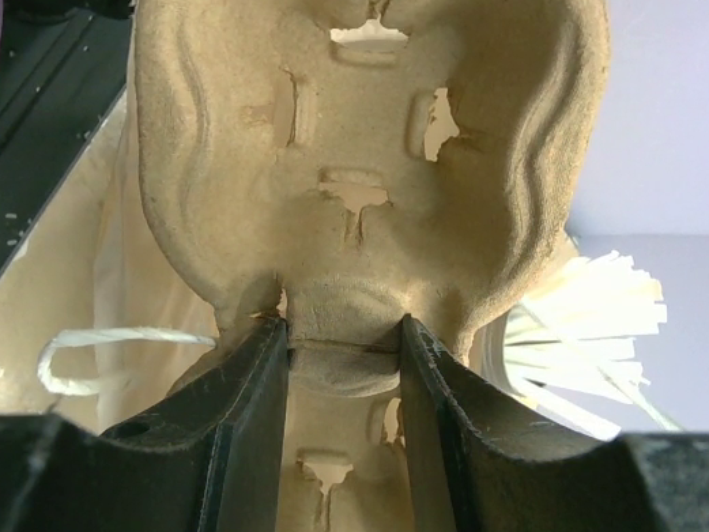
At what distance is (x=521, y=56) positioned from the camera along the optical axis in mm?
123

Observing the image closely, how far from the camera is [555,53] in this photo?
115mm

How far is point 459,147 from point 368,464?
0.10m

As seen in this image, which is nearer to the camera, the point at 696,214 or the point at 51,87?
the point at 51,87

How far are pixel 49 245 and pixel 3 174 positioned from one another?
0.05 m

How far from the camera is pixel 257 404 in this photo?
92 millimetres

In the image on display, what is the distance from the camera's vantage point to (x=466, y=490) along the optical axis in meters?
0.07

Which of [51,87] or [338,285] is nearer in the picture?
[338,285]

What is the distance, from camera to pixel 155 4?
108mm

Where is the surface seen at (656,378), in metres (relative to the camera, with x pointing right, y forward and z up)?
(0.410, 0.724, -0.153)

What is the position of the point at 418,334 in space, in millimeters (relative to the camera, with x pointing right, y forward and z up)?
(15, 125, -16)

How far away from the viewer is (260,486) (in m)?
0.10

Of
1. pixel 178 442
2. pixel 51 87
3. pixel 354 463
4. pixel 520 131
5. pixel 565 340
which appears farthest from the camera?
pixel 565 340

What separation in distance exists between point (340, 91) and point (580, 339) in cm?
39.3

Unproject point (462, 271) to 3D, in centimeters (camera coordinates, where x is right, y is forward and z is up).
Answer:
(2.9, 14.3, -0.1)

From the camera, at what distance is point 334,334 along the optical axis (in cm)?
14.2

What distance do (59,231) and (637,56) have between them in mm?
577

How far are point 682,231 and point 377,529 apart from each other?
806 millimetres

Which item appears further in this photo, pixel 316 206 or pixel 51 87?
pixel 51 87

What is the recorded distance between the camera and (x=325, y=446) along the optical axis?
0.540 ft

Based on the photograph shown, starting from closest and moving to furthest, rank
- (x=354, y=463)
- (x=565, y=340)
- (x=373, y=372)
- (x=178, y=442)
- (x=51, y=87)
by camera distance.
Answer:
(x=178, y=442)
(x=373, y=372)
(x=354, y=463)
(x=51, y=87)
(x=565, y=340)

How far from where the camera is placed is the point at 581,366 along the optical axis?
46.7 centimetres

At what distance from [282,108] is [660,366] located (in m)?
0.75
